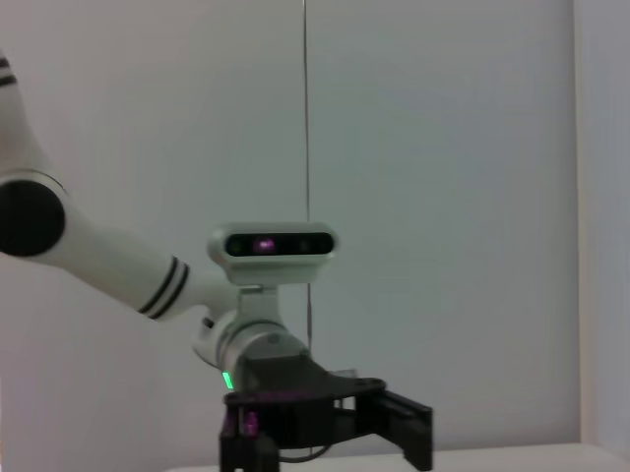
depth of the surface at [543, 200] 79.9 centimetres.
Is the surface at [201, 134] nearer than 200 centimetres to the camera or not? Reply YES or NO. YES.
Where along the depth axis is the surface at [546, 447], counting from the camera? 78.9 centimetres.
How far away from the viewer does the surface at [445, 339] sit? 77.2 centimetres.
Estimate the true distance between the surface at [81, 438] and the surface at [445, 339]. 45.2 centimetres.
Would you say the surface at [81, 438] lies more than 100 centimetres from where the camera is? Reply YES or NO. NO.
